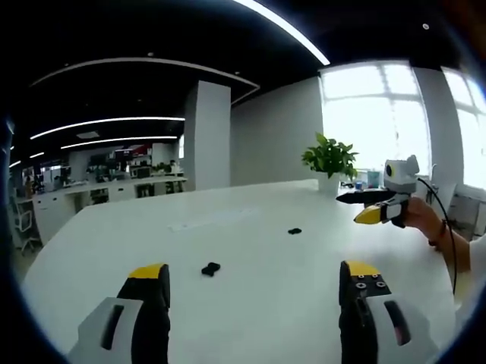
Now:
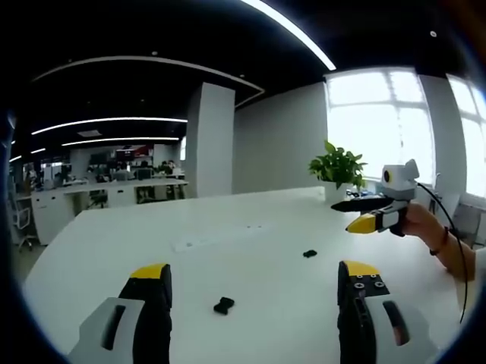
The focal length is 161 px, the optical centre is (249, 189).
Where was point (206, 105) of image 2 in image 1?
[203, 102]
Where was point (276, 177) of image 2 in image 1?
[274, 171]
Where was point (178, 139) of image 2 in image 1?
[176, 138]
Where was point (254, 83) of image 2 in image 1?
[249, 80]
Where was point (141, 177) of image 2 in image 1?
[141, 176]
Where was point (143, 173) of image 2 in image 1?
[143, 172]
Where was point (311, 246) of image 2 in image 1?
[297, 226]
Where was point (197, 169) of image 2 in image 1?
[195, 165]
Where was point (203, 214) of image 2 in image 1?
[199, 203]
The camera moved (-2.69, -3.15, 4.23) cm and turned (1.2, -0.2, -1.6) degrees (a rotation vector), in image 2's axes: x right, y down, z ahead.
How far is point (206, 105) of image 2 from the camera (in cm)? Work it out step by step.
Match in image 1: (203, 102)
Lens distortion: too large to triangulate
Estimated depth ≈ 258.7 cm
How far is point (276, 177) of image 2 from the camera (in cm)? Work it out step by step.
Match in image 1: (274, 171)
Lens distortion: small
With the camera's turn undone = (274, 171) rotated by (-1.2, 0.2, 1.6) degrees = (275, 175)
Parallax in y = 175 - 177 = -2 px, too small to triangulate
Estimated depth ≈ 296.5 cm
